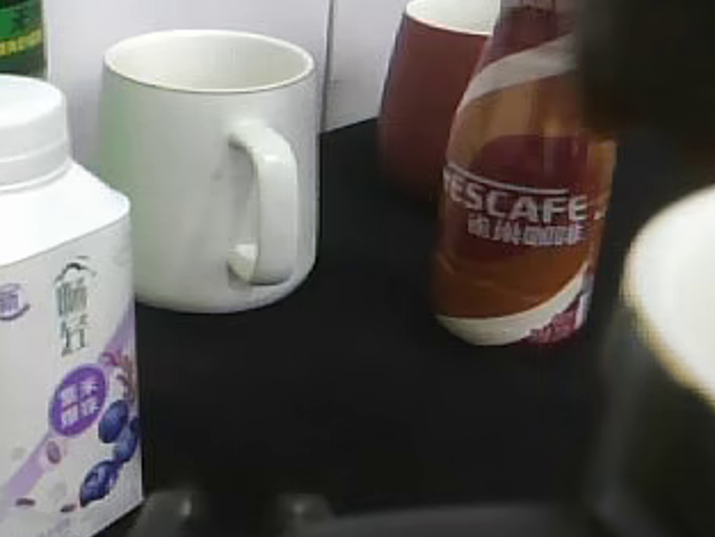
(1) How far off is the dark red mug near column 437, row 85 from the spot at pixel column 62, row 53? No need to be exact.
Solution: Approx. 0.17 m.
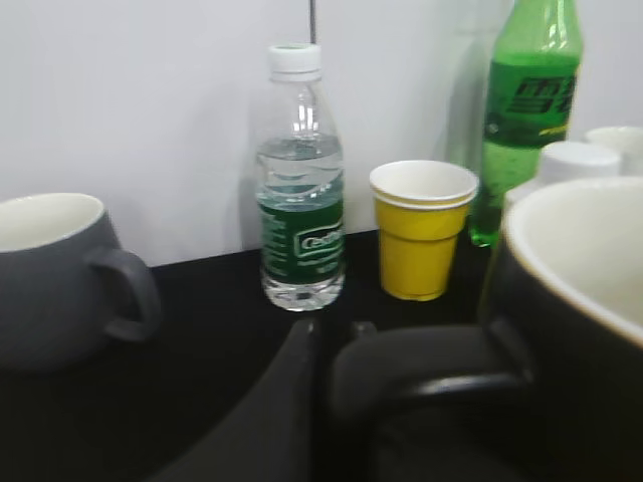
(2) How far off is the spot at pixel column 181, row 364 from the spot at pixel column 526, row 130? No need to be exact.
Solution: Approx. 0.28 m.
